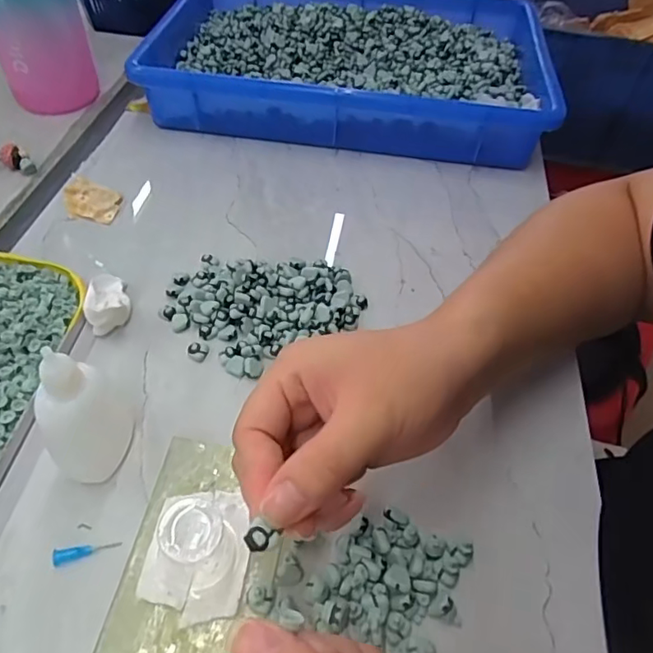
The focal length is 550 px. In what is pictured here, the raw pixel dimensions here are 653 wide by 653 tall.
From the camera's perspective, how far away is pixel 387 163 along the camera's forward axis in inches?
18.97

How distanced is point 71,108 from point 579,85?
2.496 ft

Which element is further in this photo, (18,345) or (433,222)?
(433,222)

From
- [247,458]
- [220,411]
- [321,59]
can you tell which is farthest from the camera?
[321,59]

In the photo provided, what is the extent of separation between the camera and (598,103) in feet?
2.899

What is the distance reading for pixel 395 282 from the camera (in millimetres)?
393

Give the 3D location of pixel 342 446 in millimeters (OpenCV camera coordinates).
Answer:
(6, 44, 207)

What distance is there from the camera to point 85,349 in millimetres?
340

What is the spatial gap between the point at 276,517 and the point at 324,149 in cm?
36.8

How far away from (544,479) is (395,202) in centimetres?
24.1

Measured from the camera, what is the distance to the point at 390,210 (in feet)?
1.449

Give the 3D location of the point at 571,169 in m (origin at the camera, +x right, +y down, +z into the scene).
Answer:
(0.445, -0.286, 0.982)

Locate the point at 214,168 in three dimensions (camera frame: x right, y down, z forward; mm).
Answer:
(-98, -138, 463)

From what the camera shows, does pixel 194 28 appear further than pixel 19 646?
Yes

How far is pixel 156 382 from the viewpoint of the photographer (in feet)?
1.086

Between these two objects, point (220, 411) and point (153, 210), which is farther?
point (153, 210)

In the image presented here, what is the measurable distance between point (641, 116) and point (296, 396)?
94.0 cm

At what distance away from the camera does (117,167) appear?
0.453 m

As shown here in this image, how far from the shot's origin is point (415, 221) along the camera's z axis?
0.434 metres

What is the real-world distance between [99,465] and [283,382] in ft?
0.393

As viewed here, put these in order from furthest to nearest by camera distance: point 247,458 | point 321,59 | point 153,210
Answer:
1. point 321,59
2. point 153,210
3. point 247,458

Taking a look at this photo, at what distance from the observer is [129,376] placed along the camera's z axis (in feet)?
1.089

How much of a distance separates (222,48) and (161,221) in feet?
0.756
